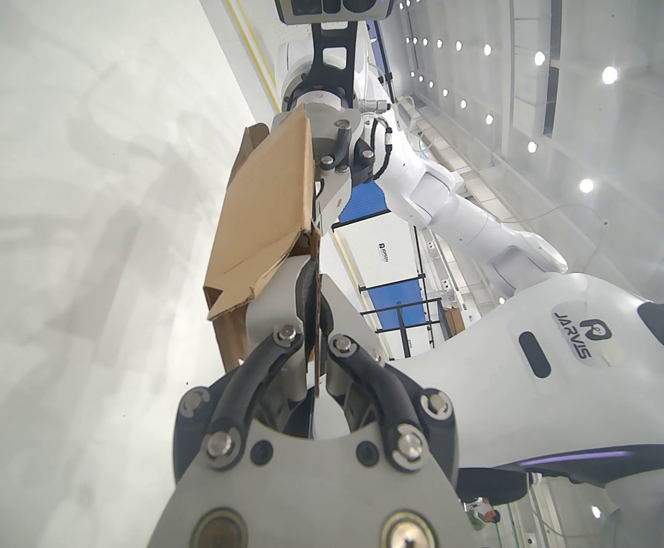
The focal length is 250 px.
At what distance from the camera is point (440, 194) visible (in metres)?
0.452

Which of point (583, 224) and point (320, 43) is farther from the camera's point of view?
point (583, 224)

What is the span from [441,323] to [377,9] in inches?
88.32

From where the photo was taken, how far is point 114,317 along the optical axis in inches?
8.15

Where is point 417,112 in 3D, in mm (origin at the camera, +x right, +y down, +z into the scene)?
(2533, -4173, 6082)

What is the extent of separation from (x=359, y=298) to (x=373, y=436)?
409.6cm

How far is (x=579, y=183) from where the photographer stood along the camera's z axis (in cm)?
335.2

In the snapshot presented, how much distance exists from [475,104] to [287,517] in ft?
22.594

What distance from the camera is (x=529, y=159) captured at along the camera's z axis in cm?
414.4

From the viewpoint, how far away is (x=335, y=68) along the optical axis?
202 millimetres

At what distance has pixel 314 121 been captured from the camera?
18.4 cm

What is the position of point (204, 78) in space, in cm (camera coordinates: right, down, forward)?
(-19.3, -34.3, 40.6)

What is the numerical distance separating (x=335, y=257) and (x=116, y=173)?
3.217 metres

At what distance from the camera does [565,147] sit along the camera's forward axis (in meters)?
3.395

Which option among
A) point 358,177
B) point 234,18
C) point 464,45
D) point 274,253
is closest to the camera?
point 274,253

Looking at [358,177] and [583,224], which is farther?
[583,224]

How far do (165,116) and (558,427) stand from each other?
2.102 feet

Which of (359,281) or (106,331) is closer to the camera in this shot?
(106,331)

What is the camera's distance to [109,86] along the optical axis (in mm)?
237

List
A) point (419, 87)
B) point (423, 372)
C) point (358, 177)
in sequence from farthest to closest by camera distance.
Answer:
1. point (419, 87)
2. point (423, 372)
3. point (358, 177)

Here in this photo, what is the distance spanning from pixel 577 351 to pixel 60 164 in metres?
0.582

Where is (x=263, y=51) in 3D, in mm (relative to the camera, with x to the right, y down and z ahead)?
(-536, -2272, 2363)

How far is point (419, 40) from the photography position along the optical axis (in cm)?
540.6
